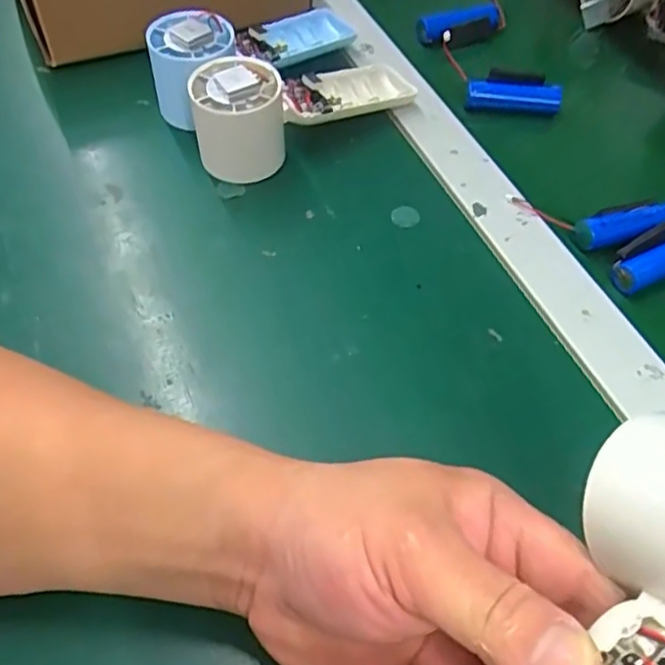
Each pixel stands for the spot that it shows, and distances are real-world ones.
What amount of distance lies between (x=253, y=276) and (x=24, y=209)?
145 millimetres

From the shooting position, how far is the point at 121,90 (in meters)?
0.45

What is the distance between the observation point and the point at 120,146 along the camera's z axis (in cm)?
42.7

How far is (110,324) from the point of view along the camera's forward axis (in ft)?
1.10

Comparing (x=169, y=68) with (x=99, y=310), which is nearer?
(x=99, y=310)

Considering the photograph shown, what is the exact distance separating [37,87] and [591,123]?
46.6cm

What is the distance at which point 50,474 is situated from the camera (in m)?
0.22

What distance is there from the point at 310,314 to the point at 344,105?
149mm

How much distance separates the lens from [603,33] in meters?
0.54

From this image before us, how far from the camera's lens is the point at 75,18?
44.9 centimetres

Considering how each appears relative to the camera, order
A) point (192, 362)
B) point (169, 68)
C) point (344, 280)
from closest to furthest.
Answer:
point (192, 362) < point (344, 280) < point (169, 68)

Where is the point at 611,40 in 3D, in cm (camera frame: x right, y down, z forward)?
(23.2, -24.3, 54.1)

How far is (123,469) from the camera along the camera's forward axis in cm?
21.8

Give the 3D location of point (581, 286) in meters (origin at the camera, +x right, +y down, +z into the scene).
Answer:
(0.138, -0.026, 0.360)

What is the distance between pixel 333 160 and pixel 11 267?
0.657 ft

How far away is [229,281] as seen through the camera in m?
0.35

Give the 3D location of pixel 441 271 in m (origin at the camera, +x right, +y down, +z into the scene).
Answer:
(0.062, -0.034, 0.368)

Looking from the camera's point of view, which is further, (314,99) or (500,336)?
(314,99)

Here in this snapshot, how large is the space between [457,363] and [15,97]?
34.0 centimetres

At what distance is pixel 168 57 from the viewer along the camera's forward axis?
1.289 feet

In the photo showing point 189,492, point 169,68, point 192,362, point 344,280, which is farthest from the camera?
point 169,68

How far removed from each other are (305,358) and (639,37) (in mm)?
428

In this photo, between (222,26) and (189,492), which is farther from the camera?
(222,26)
